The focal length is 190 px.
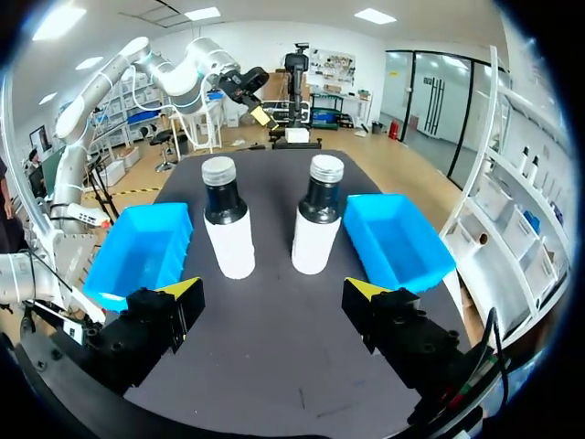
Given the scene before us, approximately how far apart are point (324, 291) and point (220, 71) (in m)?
0.545

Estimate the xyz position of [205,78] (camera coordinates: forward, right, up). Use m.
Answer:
(0.388, -0.202, 0.359)

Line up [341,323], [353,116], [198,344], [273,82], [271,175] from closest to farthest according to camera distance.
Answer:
[198,344]
[341,323]
[271,175]
[273,82]
[353,116]

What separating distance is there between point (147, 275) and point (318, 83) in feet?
14.935

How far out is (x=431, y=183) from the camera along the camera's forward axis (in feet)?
7.177

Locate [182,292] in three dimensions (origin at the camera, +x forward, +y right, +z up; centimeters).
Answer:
(8.5, -5.2, -4.1)

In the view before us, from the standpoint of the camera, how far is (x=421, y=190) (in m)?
2.017

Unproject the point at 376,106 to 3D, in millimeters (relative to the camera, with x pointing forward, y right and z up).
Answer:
(3876, 2362, 2693)

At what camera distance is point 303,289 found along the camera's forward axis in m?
0.305

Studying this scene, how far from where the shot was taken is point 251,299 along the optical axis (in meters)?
0.285

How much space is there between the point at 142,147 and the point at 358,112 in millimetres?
4771

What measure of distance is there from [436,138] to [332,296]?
12.825 feet

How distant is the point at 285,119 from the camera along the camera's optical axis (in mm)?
3175

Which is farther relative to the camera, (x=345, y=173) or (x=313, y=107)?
(x=313, y=107)

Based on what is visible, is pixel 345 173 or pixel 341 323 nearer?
pixel 341 323

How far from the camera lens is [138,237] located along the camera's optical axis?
1.160 ft

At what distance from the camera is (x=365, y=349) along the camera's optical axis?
218mm

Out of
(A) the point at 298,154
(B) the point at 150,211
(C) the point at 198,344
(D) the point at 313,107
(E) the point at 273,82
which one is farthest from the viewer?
(D) the point at 313,107

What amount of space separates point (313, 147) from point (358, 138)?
4.696ft

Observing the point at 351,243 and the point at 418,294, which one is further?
the point at 351,243

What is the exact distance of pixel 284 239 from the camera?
1.283 feet

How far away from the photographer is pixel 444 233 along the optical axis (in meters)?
1.153

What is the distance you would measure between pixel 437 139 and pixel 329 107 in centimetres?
234.9
